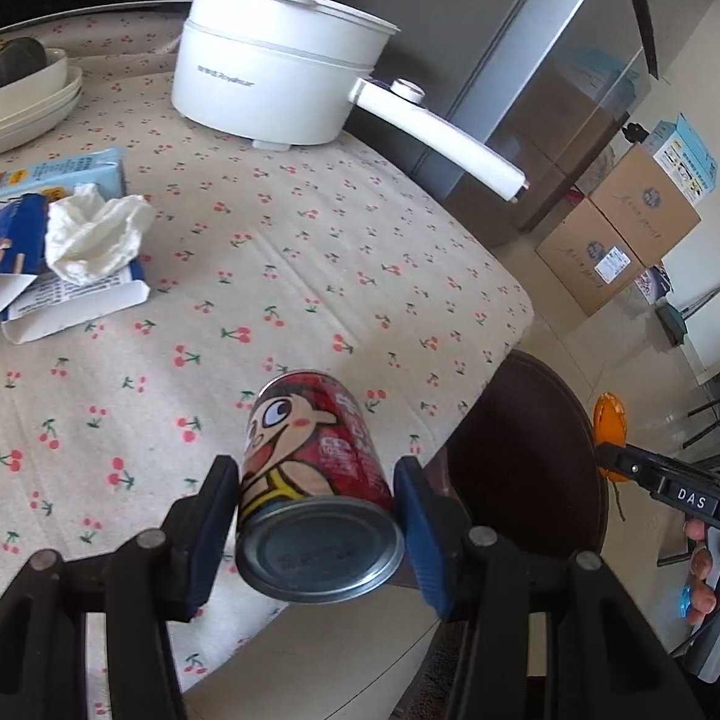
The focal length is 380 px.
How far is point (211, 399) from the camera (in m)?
0.196
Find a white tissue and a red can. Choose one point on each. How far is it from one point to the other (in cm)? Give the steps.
White tissue: at (93, 236), depth ≈ 16.3 cm
Red can: at (319, 532), depth ≈ 9.4 cm
Gap across the image ≈ 16.2 cm
Depth gap = 16.3 − 9.4 = 6.9 cm
Distance = √(gap across the image² + depth gap²) = √(16.2² + 6.9²) = 17.6 cm
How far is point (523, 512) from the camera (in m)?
0.422
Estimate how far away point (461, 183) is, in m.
0.489
